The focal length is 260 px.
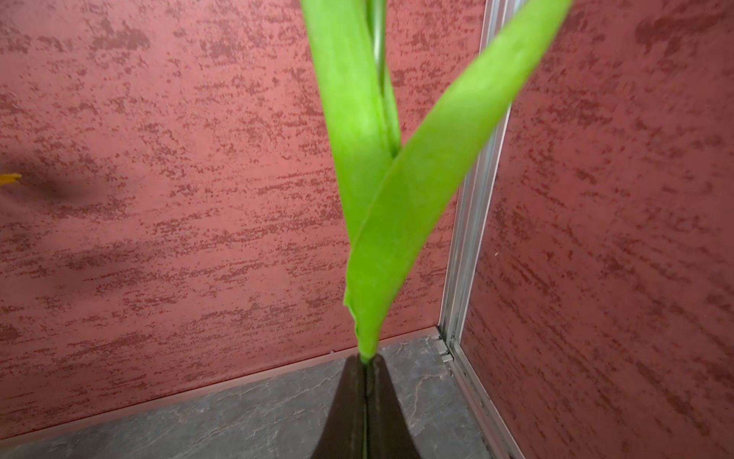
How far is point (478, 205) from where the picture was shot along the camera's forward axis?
0.371 meters

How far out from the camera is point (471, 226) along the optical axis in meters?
0.389

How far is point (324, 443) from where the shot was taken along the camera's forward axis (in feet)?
0.192

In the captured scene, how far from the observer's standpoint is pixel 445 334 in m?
0.506

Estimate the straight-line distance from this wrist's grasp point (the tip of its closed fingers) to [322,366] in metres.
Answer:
0.408

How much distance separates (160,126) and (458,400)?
512mm

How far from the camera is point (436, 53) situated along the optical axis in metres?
0.287

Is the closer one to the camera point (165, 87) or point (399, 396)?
point (165, 87)

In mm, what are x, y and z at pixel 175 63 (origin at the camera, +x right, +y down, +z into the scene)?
(-170, -137, 235)

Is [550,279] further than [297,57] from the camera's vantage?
Yes

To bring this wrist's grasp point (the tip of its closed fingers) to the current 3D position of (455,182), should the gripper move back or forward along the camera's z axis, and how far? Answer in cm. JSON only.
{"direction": "back", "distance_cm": 2.1}

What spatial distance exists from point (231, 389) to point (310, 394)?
0.137 m

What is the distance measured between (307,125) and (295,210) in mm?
101

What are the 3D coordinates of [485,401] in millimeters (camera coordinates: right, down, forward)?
(212, 283, 442)

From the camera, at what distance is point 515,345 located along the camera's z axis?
36.3 centimetres

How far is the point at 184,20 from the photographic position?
0.222 m

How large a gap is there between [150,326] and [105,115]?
27.3 centimetres

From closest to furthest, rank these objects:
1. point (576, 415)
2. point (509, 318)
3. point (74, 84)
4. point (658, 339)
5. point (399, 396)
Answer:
point (658, 339) < point (74, 84) < point (576, 415) < point (509, 318) < point (399, 396)

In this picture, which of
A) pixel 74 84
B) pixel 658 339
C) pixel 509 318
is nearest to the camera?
pixel 658 339

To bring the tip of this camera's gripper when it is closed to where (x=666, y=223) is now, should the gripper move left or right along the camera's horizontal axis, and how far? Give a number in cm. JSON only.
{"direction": "right", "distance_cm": 21.7}

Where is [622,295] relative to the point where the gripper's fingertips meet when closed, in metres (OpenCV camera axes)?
(0.222, 0.006, 0.125)

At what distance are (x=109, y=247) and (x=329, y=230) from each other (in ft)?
0.847

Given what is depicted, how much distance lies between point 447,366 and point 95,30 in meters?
0.582

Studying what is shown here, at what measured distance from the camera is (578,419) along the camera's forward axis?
0.281 meters

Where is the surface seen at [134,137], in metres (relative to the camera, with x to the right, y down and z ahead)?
(-0.225, -0.080, 0.254)

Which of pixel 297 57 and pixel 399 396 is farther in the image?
pixel 399 396

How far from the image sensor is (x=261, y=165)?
0.298m
